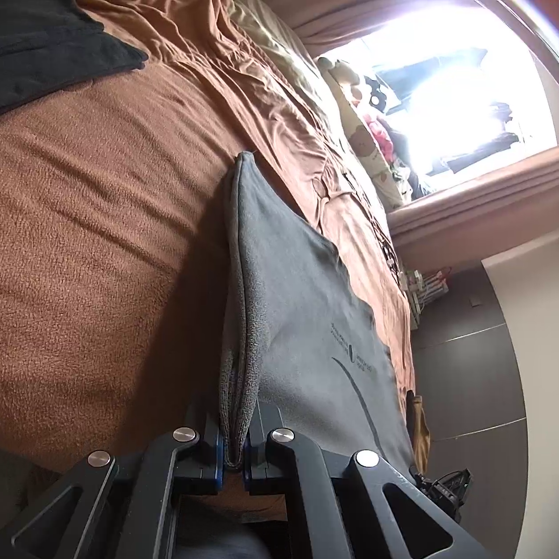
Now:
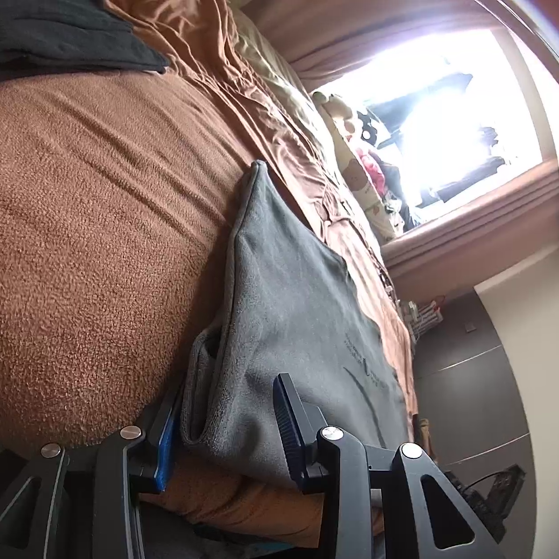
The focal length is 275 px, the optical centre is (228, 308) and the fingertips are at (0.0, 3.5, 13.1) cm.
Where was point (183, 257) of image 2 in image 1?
[153, 290]
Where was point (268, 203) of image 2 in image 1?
[254, 200]
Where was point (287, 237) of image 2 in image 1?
[275, 233]
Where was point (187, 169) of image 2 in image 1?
[162, 184]
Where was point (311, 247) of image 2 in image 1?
[298, 238]
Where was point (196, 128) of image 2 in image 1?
[176, 129]
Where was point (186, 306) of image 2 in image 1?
[155, 337]
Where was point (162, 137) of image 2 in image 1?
[137, 153]
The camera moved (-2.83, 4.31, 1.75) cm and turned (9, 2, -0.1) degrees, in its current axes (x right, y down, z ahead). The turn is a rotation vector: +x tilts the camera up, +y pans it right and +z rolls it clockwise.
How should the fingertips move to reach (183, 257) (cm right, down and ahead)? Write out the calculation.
Match in image 1: (153, 290)
Lens distortion: small
With the camera's turn undone = (153, 290) rotated by (-9, -2, 0.1) degrees = (142, 333)
Shift in y = 333 - 257 = 76 px
Pixels from centre = 333 - 308 = 25 px
Depth = (focal length * move down - pixels from centre * move ahead) / shift = (275 * 4.31 - 25 * 1.75) / 76 = (1185.25 - 43.75) / 76 = 1141.5 / 76 = 15.0 cm
Right of the camera = (x - centre x) * depth / focal length = (183 - 228) * 15.0 / 275 = -2.5 cm
Down from the camera = (y - centre y) * depth / focal length = (257 - 308) * 15.0 / 275 = -2.8 cm
Offset = (right, down, depth) - fingertips = (-2.5, -2.8, 15.0) - (0.0, 3.5, 13.1) = (-2.5, -6.3, 1.9) cm
Between the fingers? no
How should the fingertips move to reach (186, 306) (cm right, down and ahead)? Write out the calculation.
Match in image 1: (155, 337)
Lens distortion: small
With the camera's turn undone = (155, 337) rotated by (-9, -2, 0.1) degrees = (142, 382)
Shift in y = 382 - 306 = 76 px
Pixels from centre = 382 - 308 = 74 px
Depth = (focal length * move down - pixels from centre * move ahead) / shift = (275 * 4.31 - 74 * 1.75) / 76 = (1185.25 - 129.5) / 76 = 1055.75 / 76 = 13.9 cm
Right of the camera = (x - centre x) * depth / focal length = (186 - 228) * 13.9 / 275 = -2.1 cm
Down from the camera = (y - centre y) * depth / focal length = (306 - 308) * 13.9 / 275 = -0.1 cm
Offset = (right, down, depth) - fingertips = (-2.1, -0.1, 13.9) - (0.0, 3.5, 13.1) = (-2.1, -3.6, 0.8) cm
Between the fingers? no
